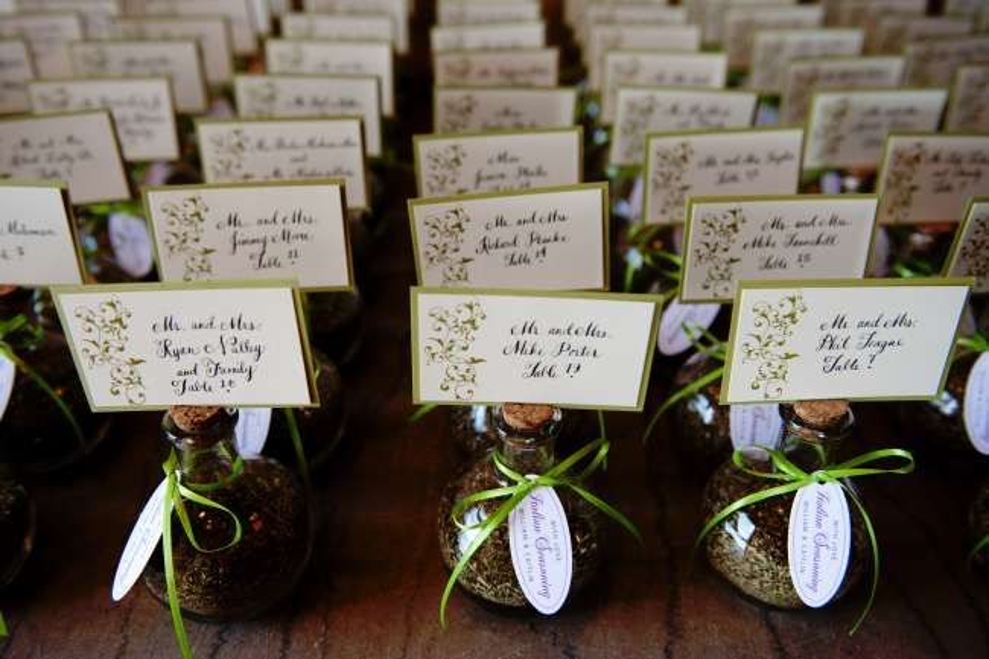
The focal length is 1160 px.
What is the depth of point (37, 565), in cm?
47.7
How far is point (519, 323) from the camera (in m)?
0.414
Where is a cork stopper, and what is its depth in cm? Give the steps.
Position in the image: (822, 413)
Opposite edges: (793, 411), (846, 413)
Size in pixels = sqrt((846 - 793)^2 + (413 - 411)^2) = 53 px
Actual size: about 1.9 cm
Depth = focal length * actual size / size in pixels = 1160 * 1.9 / 53 = 41.6 cm
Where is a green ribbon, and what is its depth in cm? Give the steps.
Position in the image: (810, 478)
Opposite edges: (711, 516), (912, 471)
Size in pixels = sqrt((912 - 711)^2 + (516 - 471)^2) = 206 px
Actual size: about 7.6 cm
Depth = focal length * actual size / size in pixels = 1160 * 7.6 / 206 = 42.8 cm
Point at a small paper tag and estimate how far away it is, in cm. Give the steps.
Position in the image: (542, 550)
Opposite edges: (536, 489), (548, 614)
Size in pixels = sqrt((548 - 536)^2 + (614 - 489)^2) = 126 px
Actual size: about 4.6 cm
Depth = focal length * actual size / size in pixels = 1160 * 4.6 / 126 = 42.3 cm
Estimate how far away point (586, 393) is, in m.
0.424
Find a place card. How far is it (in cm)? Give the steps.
Position in the image: (189, 346)
Opposite edges: (67, 337), (308, 352)
Size in pixels = sqrt((308 - 67)^2 + (352 - 337)^2) = 241 px
Actual size: about 8.7 cm
Depth = focal length * actual size / size in pixels = 1160 * 8.7 / 241 = 41.9 cm
